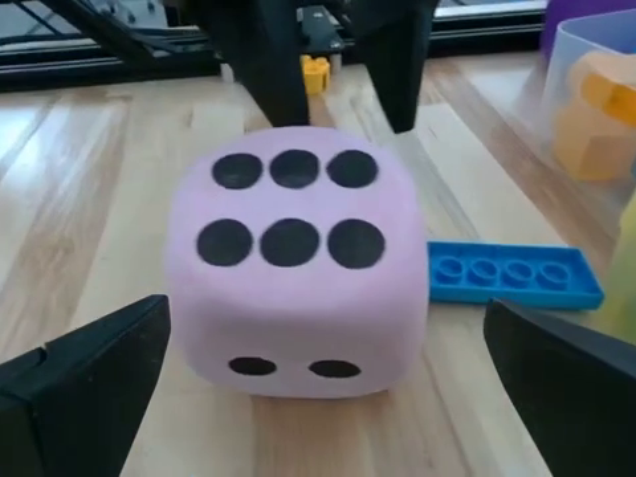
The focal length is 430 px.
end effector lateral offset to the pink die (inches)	0.3 left
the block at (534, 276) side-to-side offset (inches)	4.2 right
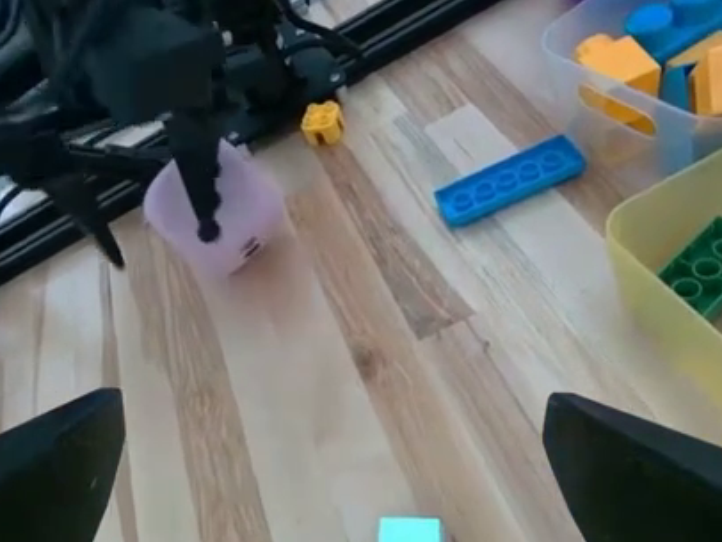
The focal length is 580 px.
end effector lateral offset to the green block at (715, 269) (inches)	8.6 right
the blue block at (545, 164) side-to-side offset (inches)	6.5 right
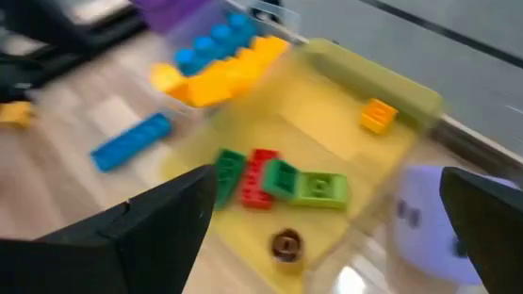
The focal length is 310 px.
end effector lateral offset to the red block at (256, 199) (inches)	2.3 left
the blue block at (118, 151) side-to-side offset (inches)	9.3 left
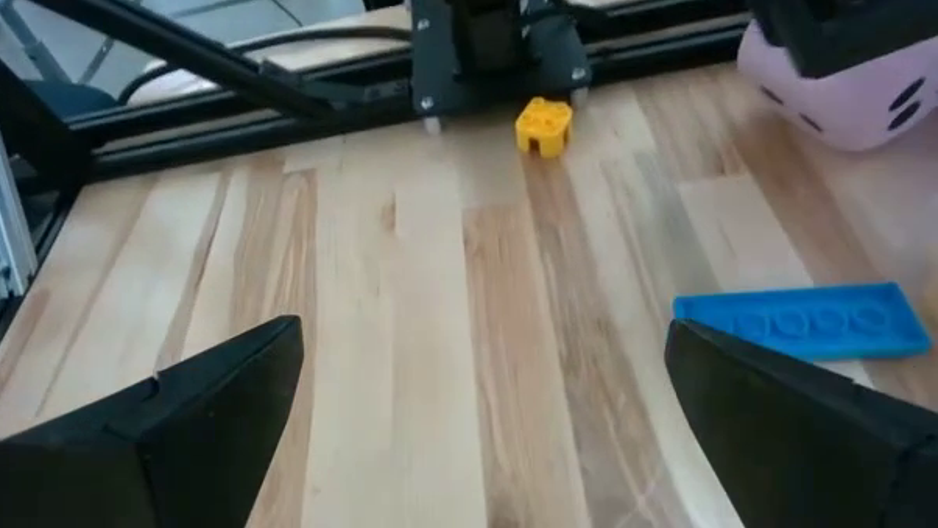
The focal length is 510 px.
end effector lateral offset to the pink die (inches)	8.3 right
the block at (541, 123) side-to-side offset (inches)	2.1 right
